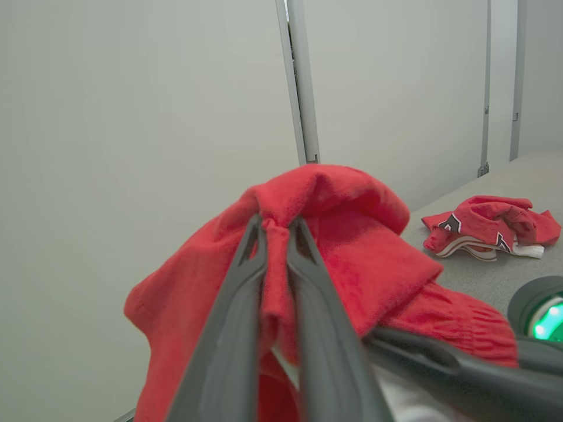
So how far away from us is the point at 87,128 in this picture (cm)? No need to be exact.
Roughly 50 centimeters
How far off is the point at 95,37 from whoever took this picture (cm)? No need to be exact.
Roughly 48 centimeters
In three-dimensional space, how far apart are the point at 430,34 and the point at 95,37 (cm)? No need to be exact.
Roughly 104 centimeters
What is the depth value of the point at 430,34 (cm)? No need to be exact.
Roughly 98 centimeters
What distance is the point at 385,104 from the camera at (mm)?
Roughly 927 millimeters
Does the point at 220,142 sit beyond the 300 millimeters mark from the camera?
Yes
